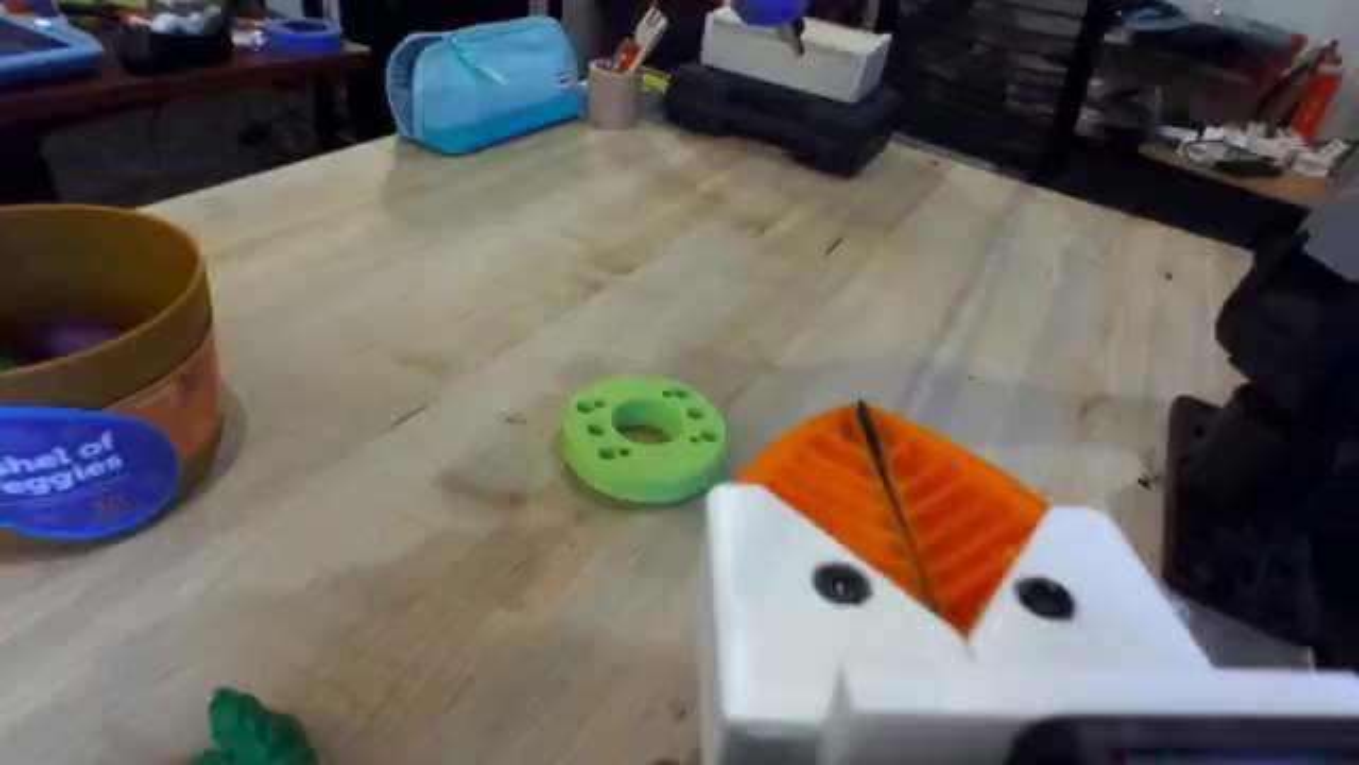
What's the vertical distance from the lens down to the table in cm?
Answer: 28.5 centimetres
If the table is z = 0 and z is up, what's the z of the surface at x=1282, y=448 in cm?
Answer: 6.5 centimetres
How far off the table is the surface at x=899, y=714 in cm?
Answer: 22.5 centimetres
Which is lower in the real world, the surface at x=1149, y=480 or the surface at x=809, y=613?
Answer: The surface at x=1149, y=480
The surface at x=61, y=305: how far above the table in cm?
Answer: 5.6 centimetres
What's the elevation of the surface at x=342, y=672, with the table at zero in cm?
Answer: 0.0 centimetres
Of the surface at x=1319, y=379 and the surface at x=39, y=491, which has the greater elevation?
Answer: The surface at x=1319, y=379
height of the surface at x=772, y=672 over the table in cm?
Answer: 21.6 centimetres
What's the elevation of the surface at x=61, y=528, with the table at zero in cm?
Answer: 2.1 centimetres
